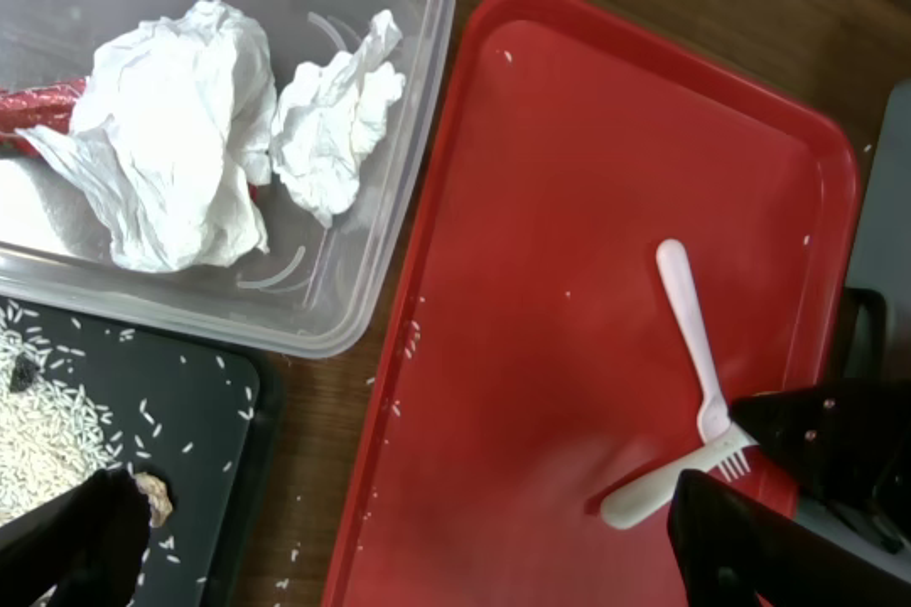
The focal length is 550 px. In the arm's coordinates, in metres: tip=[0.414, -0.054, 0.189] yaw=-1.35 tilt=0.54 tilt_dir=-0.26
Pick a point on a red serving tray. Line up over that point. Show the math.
Red serving tray: pixel (616, 149)
Going straight down, the gripper lands at: (305, 375)
Gap right in the image ≈ 0.185 m
Gap up in the image ≈ 0.136 m
Image right, in the arm's axes = (cos(yaw), sin(yaw)) = (cos(-1.35), sin(-1.35)) = (0.219, -0.976)
Image up, in the arm's axes = (-sin(yaw), cos(yaw)) = (0.976, 0.219)
Move = gap right × image right + gap up × image up = 0.185 × (0.219, -0.976) + 0.136 × (0.976, 0.219) = (0.173, -0.151) m
New position = tip + move = (0.414, -0.054) + (0.173, -0.151) = (0.587, -0.205) m
Distance to move = √(0.173² + (-0.151)²) = 0.230 m
Lined up already (within 0.02 m)? 0.230 ≥ 0.02, so no
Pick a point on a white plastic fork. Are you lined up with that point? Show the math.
White plastic fork: pixel (672, 262)
Going straight down, the gripper lands at: (305, 375)
Gap right in the image ≈ 0.222 m
Gap up in the image ≈ 0.068 m
Image right, in the arm's axes = (cos(yaw), sin(yaw)) = (cos(-1.35), sin(-1.35)) = (0.219, -0.976)
Image up, in the arm's axes = (-sin(yaw), cos(yaw)) = (0.976, 0.219)
Move = gap right × image right + gap up × image up = 0.222 × (0.219, -0.976) + 0.068 × (0.976, 0.219) = (0.115, -0.202) m
New position = tip + move = (0.414, -0.054) + (0.115, -0.202) = (0.529, -0.256) m
Distance to move = √(0.115² + (-0.202)²) = 0.232 m
Lined up (within 0.02 m)? 0.232 ≥ 0.02, so no
